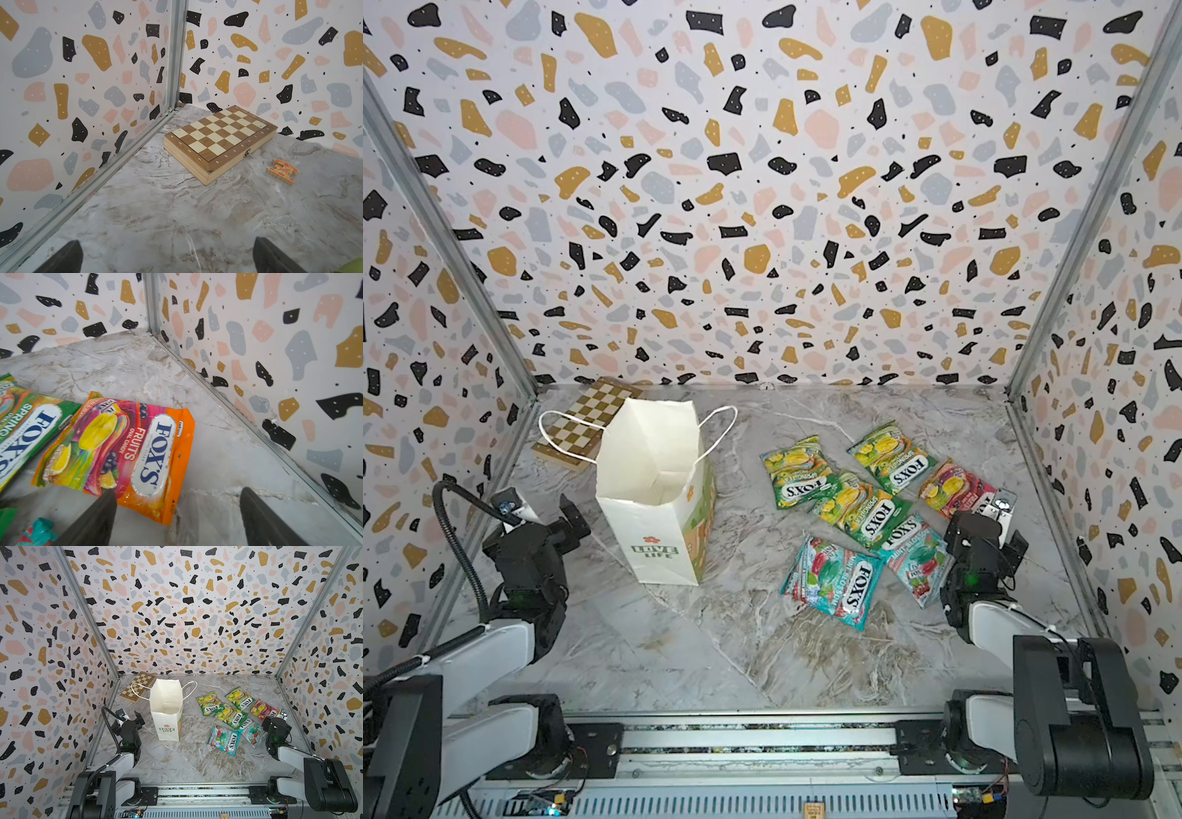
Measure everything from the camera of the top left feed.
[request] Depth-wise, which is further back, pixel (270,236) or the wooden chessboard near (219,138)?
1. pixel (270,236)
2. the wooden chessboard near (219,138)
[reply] 2
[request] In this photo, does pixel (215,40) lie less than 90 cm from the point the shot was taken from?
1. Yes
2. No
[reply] 1
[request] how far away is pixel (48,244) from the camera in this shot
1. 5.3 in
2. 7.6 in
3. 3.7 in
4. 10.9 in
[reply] 2
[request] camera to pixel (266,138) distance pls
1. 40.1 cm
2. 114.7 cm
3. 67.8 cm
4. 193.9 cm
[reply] 1
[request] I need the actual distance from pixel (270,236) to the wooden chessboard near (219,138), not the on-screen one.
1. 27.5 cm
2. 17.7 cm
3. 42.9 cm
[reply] 2
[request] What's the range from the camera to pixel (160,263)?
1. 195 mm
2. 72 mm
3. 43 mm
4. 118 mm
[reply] 1
